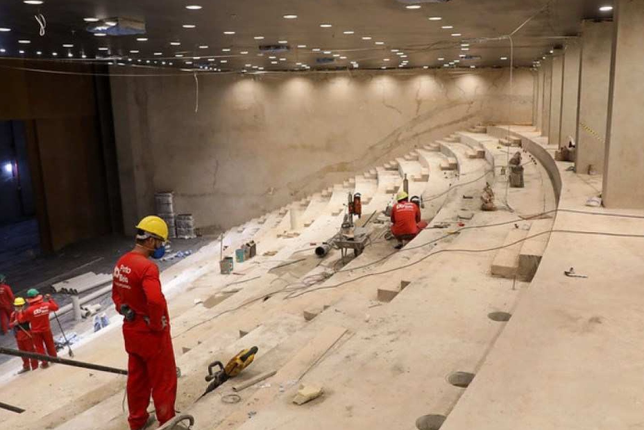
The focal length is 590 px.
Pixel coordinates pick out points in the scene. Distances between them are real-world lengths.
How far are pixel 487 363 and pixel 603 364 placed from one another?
22.6 inches

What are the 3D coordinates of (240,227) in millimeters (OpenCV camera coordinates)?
(-2682, 427, 19668)

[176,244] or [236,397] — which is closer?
[236,397]

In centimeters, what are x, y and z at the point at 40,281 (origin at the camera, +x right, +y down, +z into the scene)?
(-689, 163, 1472)

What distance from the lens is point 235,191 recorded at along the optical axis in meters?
20.7

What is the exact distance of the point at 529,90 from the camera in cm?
1844

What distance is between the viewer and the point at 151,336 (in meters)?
4.21

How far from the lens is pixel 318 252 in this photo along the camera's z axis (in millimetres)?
9580

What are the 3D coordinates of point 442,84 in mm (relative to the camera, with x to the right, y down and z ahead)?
(3871, -4189, 18868)

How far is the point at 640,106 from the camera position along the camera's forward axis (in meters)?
6.39

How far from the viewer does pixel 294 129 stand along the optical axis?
65.7 ft

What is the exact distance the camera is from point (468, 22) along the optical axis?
8555mm

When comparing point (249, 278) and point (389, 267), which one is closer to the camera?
point (389, 267)

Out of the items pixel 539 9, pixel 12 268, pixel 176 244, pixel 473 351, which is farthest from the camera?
pixel 176 244

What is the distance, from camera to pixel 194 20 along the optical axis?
8.01 meters

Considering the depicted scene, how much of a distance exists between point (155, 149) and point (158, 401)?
17.2 meters

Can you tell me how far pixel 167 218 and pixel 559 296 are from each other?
1780 cm

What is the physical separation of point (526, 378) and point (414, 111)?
55.7 ft

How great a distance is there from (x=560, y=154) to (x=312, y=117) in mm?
10928

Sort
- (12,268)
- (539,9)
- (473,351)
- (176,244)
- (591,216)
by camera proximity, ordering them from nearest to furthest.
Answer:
(473,351)
(591,216)
(539,9)
(12,268)
(176,244)

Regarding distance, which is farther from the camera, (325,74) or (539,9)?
(325,74)

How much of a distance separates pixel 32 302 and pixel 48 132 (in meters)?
10.0

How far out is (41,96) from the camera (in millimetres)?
16605
